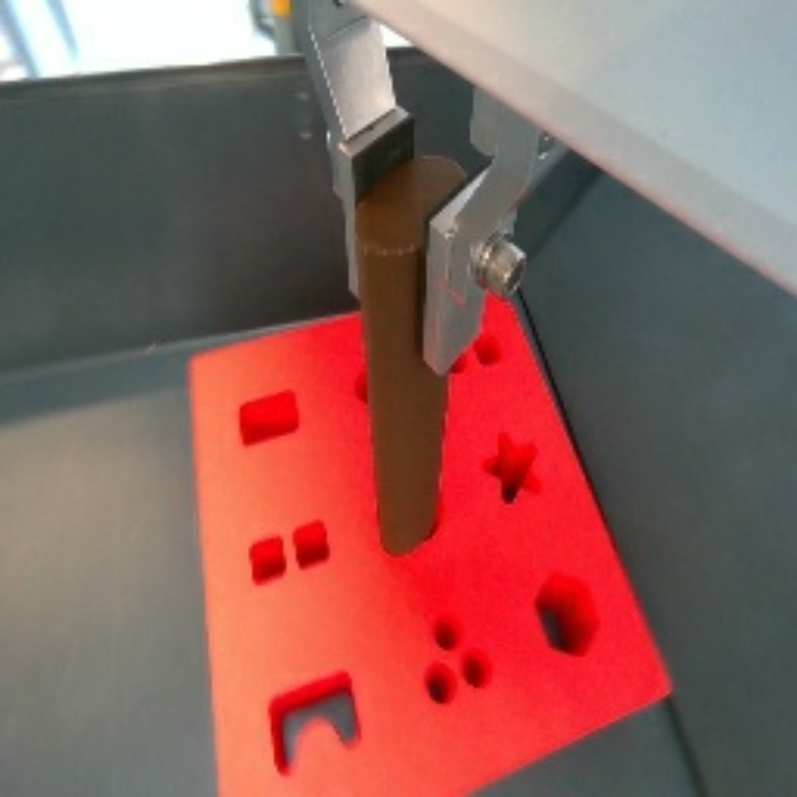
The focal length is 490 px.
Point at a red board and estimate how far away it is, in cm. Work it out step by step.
Pixel: (512, 636)
Edges: (206, 573), (606, 538)
Size in pixels = √((606 - 206)² + (573 - 538)²) = 402 px
Actual size ≈ 23.1 cm
Depth = focal length × actual size / size in pixels = 490 × 23.1 / 402 = 28.2 cm
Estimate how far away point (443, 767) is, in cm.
23.4
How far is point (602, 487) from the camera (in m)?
0.347
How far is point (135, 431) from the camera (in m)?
0.355
